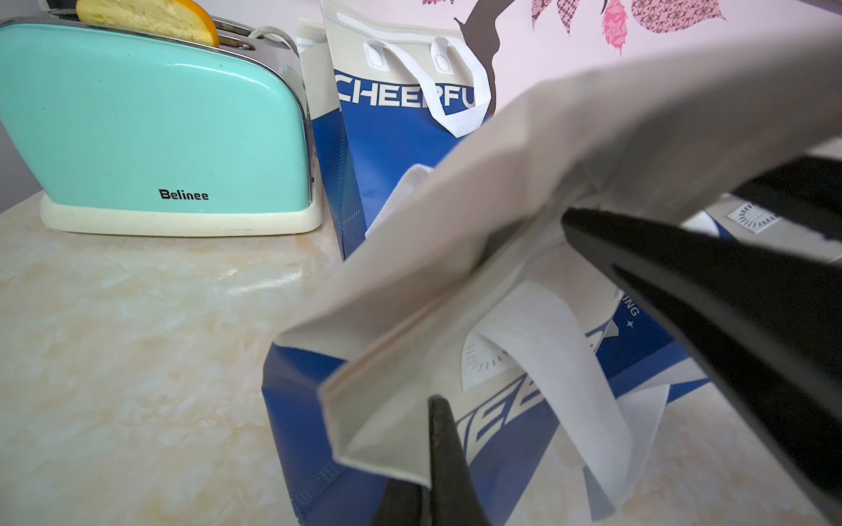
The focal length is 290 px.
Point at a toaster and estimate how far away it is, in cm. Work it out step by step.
Position in the image: (150, 123)
Edge pixels: (158, 235), (164, 36)
Apparent size = sqrt((164 - 158)^2 + (235 - 36)^2) = 199 px
Physical size ≈ 18.8 cm
Distance from the camera = focal length * physical size / apparent size = 290 * 18.8 / 199 = 27.4 cm
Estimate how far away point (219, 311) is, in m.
0.29
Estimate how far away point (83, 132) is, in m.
0.26
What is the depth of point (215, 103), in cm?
27.6
